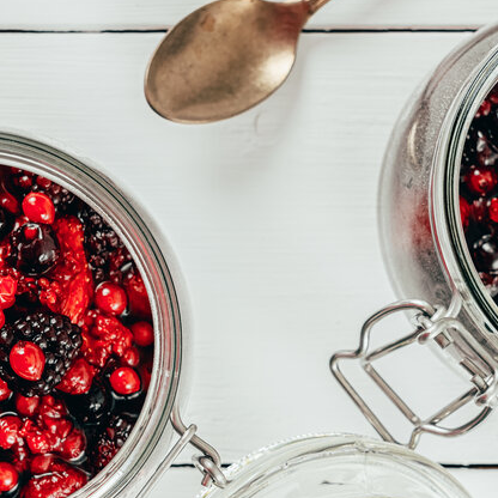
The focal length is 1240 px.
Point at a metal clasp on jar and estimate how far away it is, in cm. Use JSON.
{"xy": [419, 336], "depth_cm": 28.8}
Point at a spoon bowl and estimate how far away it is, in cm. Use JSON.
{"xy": [224, 58], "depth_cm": 34.2}
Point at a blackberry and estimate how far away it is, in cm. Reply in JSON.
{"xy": [47, 341], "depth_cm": 29.8}
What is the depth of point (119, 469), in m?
0.298
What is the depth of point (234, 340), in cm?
35.1
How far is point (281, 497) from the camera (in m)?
0.293
